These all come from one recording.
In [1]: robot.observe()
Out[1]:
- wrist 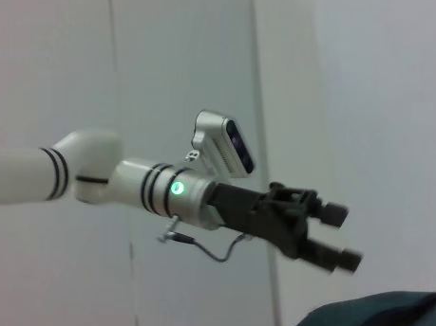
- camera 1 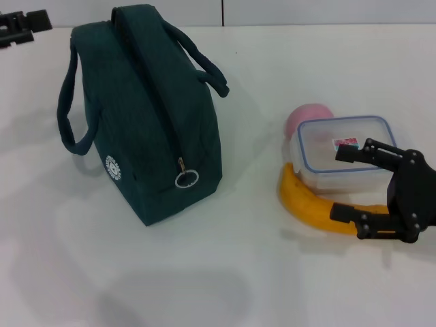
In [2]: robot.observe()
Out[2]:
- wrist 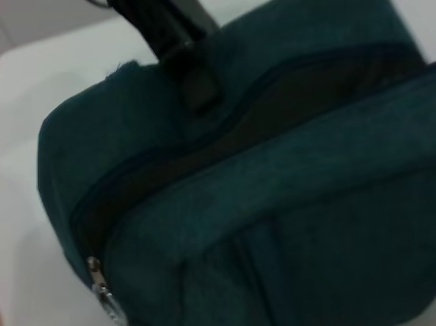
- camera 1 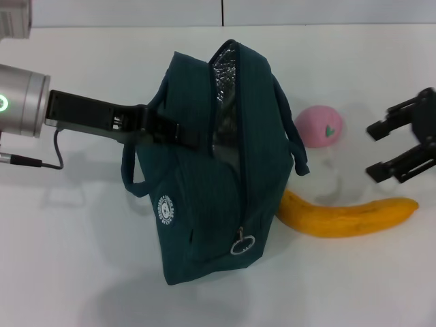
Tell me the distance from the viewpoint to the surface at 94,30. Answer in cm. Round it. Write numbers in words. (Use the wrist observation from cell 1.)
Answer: one hundred fifty-seven centimetres
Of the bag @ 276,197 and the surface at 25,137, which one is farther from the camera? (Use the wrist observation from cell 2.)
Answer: the surface at 25,137
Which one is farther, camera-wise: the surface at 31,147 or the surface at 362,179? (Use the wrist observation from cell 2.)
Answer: the surface at 31,147
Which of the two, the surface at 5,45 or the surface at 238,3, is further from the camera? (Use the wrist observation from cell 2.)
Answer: the surface at 5,45
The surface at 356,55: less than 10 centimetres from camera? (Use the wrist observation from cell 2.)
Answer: no
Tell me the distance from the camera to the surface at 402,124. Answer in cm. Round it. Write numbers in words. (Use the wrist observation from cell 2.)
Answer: twenty-three centimetres
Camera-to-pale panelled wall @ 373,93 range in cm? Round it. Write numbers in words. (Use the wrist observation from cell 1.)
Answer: ninety-four centimetres
